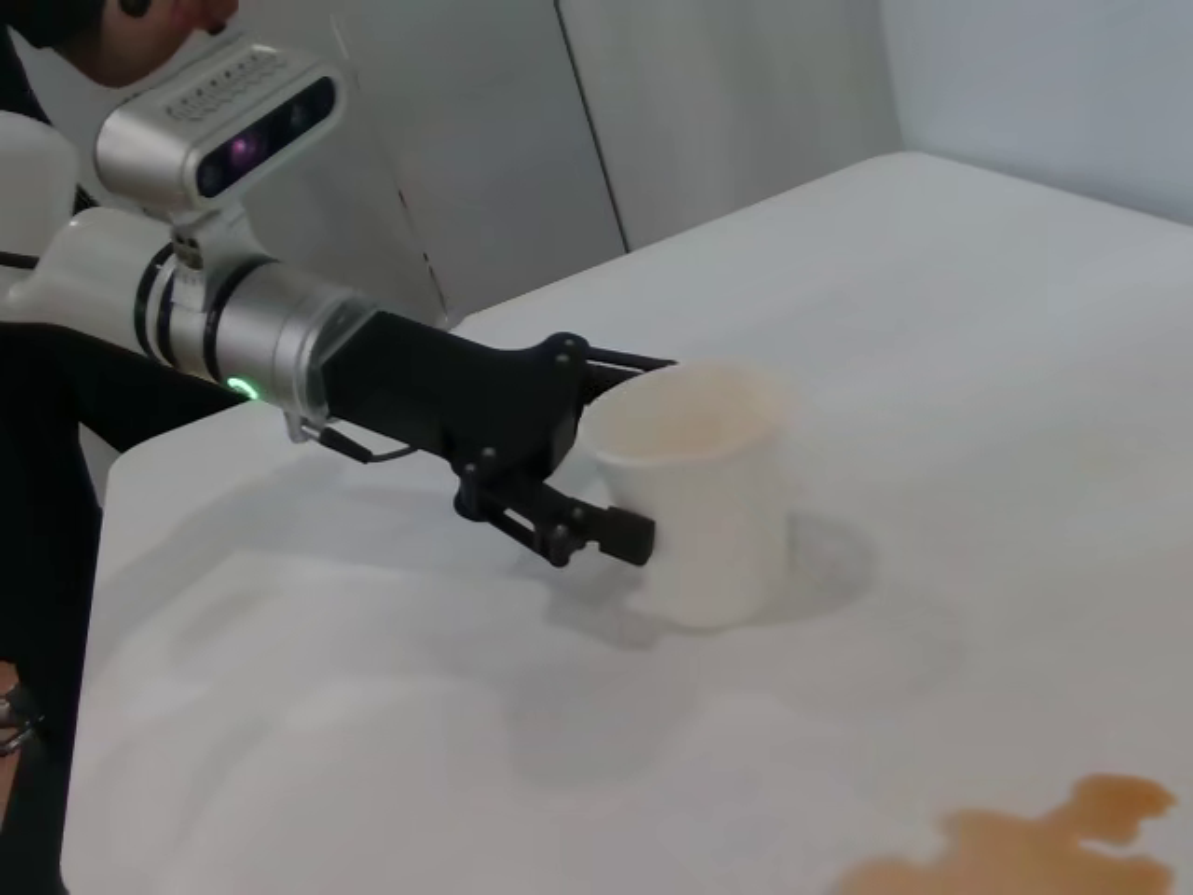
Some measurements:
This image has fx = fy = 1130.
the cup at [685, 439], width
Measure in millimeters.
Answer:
64
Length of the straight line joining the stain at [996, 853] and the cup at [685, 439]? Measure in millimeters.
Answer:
180
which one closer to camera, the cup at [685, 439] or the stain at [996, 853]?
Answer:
stain
